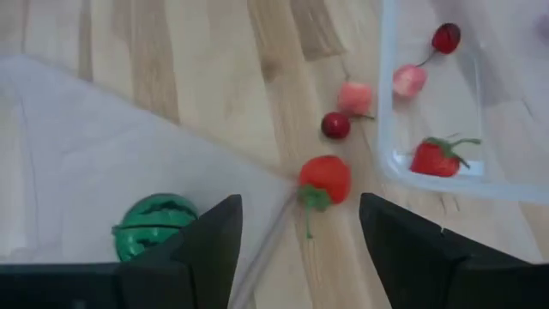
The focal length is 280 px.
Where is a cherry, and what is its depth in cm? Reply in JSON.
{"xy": [336, 124], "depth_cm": 23.2}
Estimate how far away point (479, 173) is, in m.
0.225
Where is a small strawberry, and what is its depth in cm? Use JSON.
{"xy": [437, 161], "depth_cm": 20.5}
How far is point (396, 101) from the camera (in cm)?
24.9
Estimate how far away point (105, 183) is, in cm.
25.7
